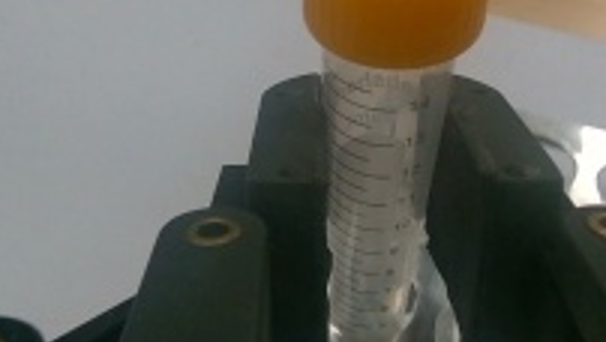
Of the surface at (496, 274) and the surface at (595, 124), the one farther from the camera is the surface at (595, 124).
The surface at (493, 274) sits 8 cm from the camera.
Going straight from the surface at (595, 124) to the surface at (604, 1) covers 12 cm.
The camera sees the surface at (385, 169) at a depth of 8 cm.
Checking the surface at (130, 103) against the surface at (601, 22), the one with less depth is the surface at (130, 103).
